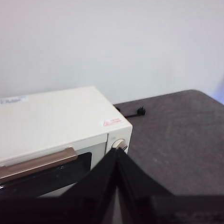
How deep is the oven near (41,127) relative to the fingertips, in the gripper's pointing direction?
around 29.7 centimetres

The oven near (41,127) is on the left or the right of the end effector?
left

